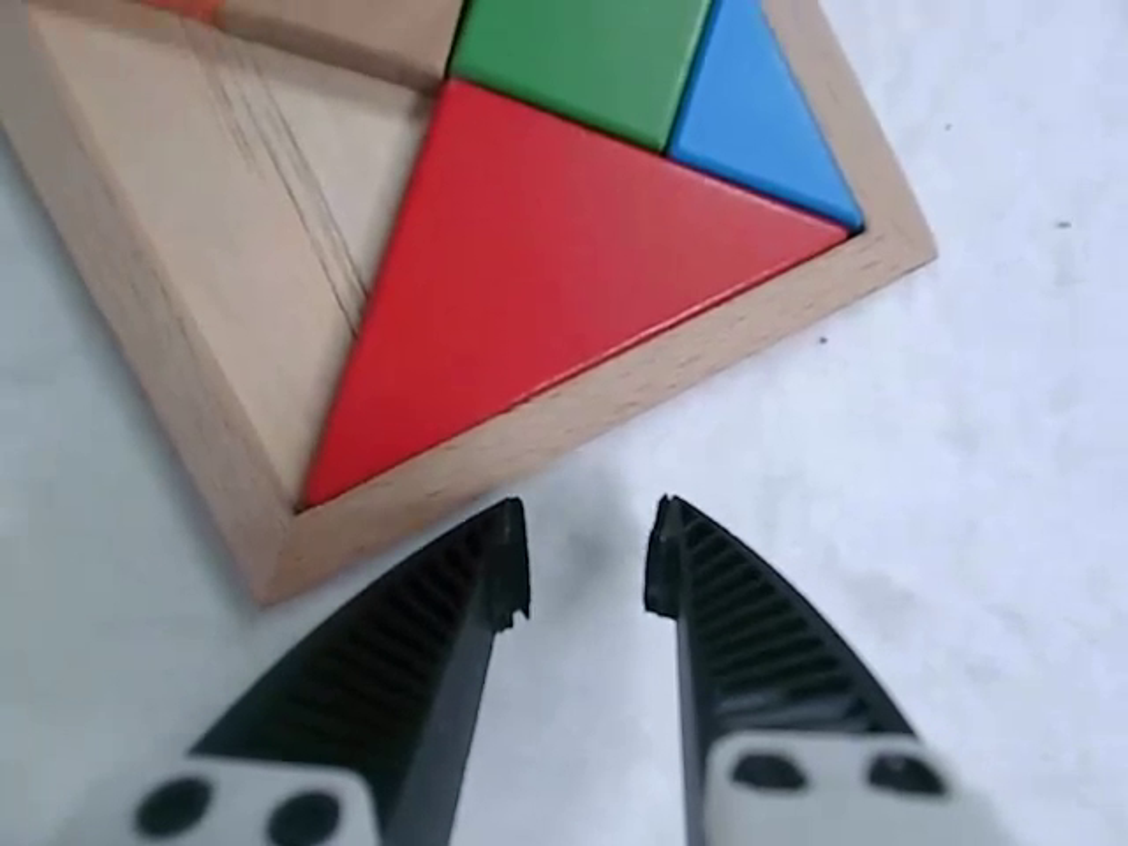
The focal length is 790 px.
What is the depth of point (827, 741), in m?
0.078
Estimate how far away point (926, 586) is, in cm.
13.5
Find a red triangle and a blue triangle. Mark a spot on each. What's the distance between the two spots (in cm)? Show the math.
Red triangle: at (554, 245), depth ≈ 11.8 cm
Blue triangle: at (746, 127), depth ≈ 12.1 cm
Offset across the image ≈ 3.4 cm
Depth offset = 12.1 − 11.8 = 0.3 cm
Distance = √(offset across the image² + depth offset²) = √(3.4² + 0.3²) = 3.4 cm
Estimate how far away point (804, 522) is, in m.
0.132
